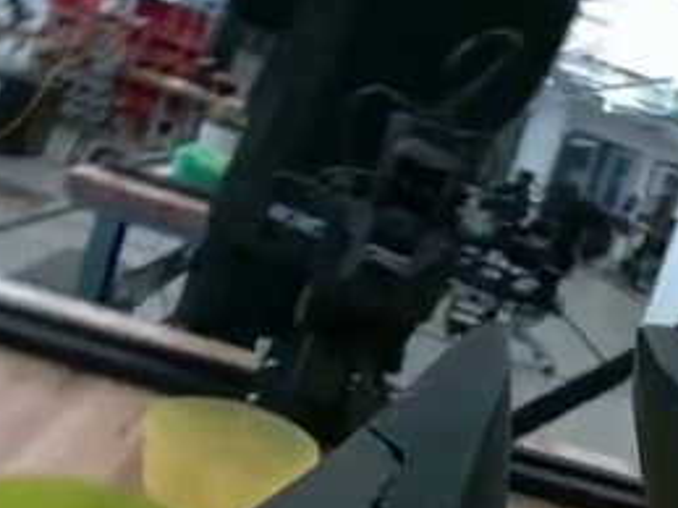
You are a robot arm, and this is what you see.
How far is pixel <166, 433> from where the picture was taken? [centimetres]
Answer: 61.9cm
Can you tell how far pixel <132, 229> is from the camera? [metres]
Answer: 1.919m
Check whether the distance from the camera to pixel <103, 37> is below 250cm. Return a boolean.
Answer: false
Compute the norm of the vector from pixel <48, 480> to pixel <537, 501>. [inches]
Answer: 17.3in
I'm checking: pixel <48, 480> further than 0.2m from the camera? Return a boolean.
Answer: true
